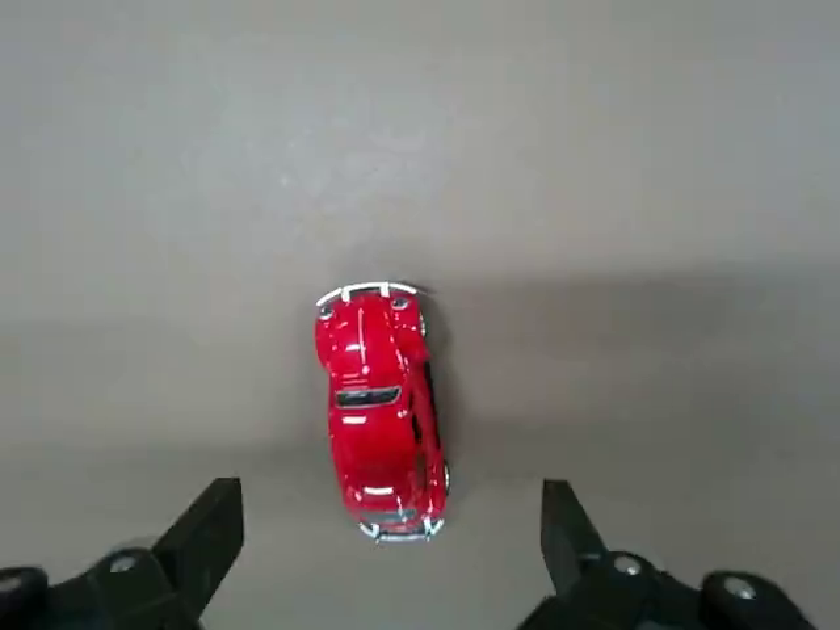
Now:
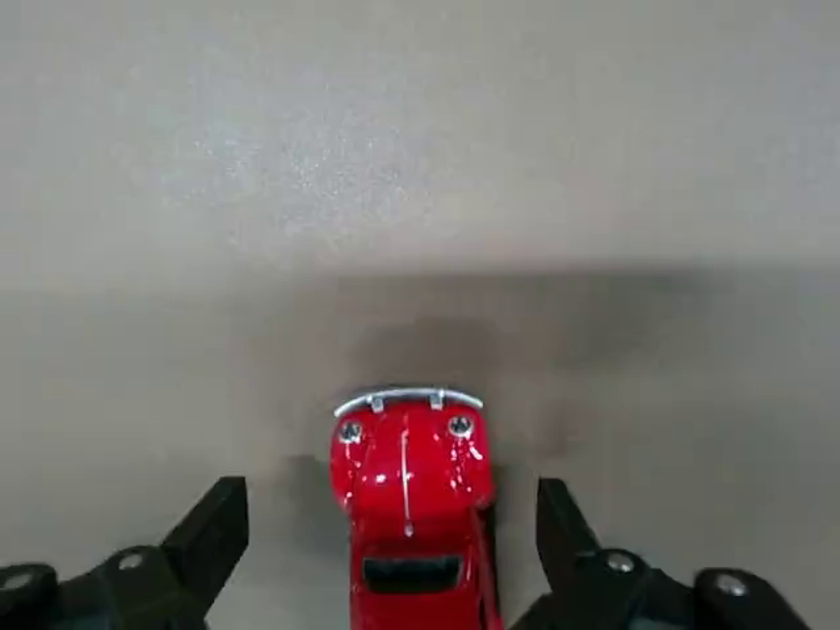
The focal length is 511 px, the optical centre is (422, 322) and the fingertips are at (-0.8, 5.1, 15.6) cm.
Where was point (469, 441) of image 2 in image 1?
[406, 314]
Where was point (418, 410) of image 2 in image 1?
[372, 297]
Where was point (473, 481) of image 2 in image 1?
[409, 338]
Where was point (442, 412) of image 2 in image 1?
[389, 298]
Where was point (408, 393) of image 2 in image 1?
[368, 286]
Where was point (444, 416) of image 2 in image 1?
[389, 300]
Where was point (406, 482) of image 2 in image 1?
[363, 343]
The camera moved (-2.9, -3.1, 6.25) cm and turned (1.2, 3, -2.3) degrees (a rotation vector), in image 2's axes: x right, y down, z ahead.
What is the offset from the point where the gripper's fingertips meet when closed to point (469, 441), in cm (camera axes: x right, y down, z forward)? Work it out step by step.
Same point in image 1: (406, 314)
Lens distortion: small
Without the rotation = (406, 314) rotated by (-1.2, -3, 2.3) degrees = (379, 324)
Shift in y = 324 - 441 = -117 px
Pixels from centre = 324 - 322 = 2 px
Depth = (focal length * move down - pixels from centre * move ahead) / shift = (511 * (-3.1) - 2 * 6.25) / (-117) = (-1584.1 - 12.5) / (-117) = -1596.6 / (-117) = 13.6 cm
Right of the camera = (x - centre x) * depth / focal length = (469 - 422) * 13.6 / 511 = 1.3 cm
Down from the camera = (y - centre y) * depth / focal length = (441 - 322) * 13.6 / 511 = 3.2 cm
Offset = (right, down, depth) - fingertips = (1.3, 3.2, 13.6) - (-0.8, 5.1, 15.6) = (2.1, -1.9, -2.0) cm
Would the fingertips close on that exact spot? no
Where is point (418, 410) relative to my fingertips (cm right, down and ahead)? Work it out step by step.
Same point in image 1: (372, 297)
Lens distortion: small
Without the rotation = (372, 297) rotated by (-1.2, -3, 2.3) degrees = (346, 305)
Shift in y = 305 - 410 = -105 px
Pixels from centre = 305 - 322 = -17 px
Depth = (focal length * move down - pixels from centre * move ahead) / shift = (511 * (-3.1) - (-17) * 6.25) / (-105) = (-1584.1 - (-106.25)) / (-105) = -1477.85 / (-105) = 14.1 cm
Right of the camera = (x - centre x) * depth / focal length = (418 - 422) * 14.1 / 511 = -0.1 cm
Down from the camera = (y - centre y) * depth / focal length = (410 - 322) * 14.1 / 511 = 2.4 cm
Offset = (right, down, depth) - fingertips = (-0.1, 2.4, 14.1) - (-0.8, 5.1, 15.6) = (0.7, -2.7, -1.5) cm
Would the fingertips close on that exact spot? no
